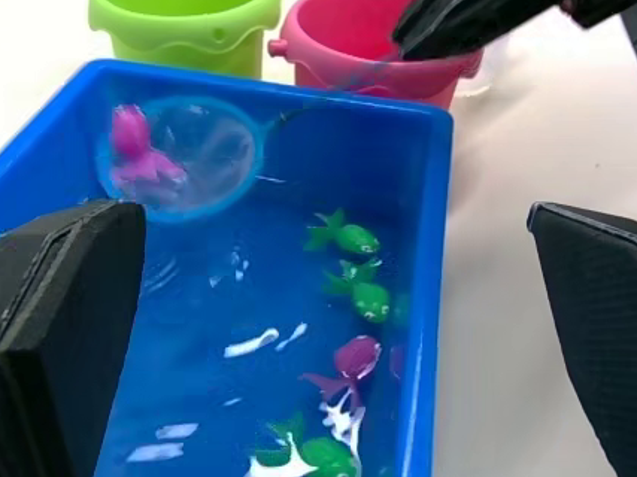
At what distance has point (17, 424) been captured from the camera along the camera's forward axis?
0.188ft

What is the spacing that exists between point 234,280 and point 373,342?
0.069 metres

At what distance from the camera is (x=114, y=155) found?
28.0 centimetres

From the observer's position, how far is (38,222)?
0.242ft

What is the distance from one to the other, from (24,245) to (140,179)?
0.704 feet

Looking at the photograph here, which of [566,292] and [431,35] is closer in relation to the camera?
[566,292]

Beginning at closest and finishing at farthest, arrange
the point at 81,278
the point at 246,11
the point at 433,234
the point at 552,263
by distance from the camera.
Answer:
the point at 81,278
the point at 552,263
the point at 433,234
the point at 246,11

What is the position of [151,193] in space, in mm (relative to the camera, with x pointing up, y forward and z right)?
(21, 271, -78)

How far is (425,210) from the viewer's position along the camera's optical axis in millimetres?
218

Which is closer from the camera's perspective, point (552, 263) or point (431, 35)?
point (552, 263)

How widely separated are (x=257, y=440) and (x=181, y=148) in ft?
0.477

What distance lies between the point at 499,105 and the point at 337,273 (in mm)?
232

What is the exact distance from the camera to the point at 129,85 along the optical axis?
28.9cm

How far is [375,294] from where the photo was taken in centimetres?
26.0

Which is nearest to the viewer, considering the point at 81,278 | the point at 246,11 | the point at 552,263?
the point at 81,278

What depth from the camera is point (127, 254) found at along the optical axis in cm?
8.7

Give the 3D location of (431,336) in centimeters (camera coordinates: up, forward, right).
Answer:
(-2.8, 16.9, 3.2)

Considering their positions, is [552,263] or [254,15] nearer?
[552,263]

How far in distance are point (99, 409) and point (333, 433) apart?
0.513 feet

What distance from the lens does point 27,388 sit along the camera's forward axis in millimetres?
57

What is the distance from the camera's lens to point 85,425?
67 mm

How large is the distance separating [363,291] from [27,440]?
0.209 m

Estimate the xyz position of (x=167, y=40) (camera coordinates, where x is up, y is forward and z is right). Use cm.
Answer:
(10.2, 30.4, -7.8)
